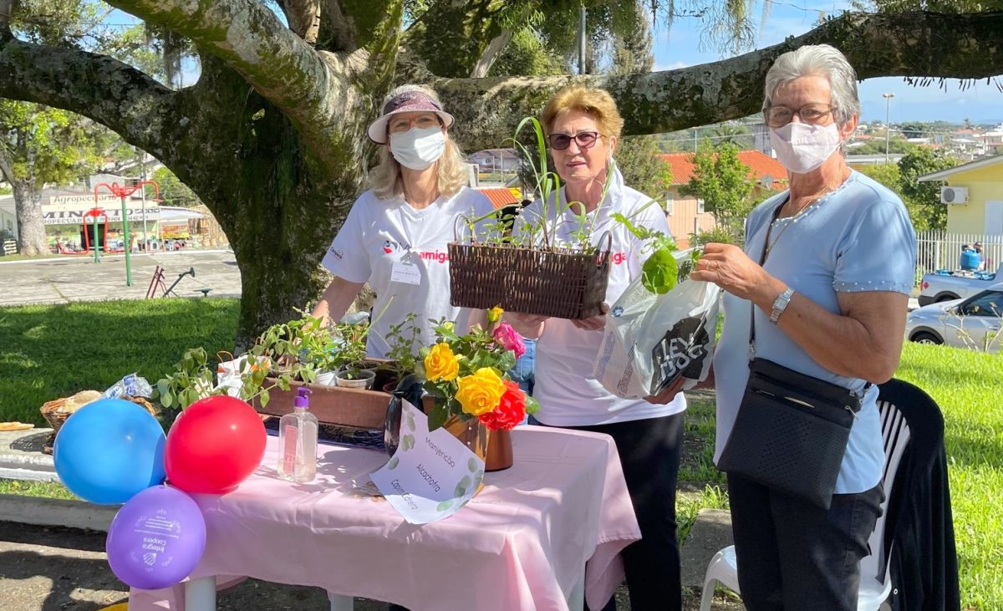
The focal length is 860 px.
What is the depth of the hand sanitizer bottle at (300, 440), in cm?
228.5
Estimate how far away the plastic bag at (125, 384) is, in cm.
431.2
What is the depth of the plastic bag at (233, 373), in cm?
251.0
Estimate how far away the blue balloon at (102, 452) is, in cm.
224.6
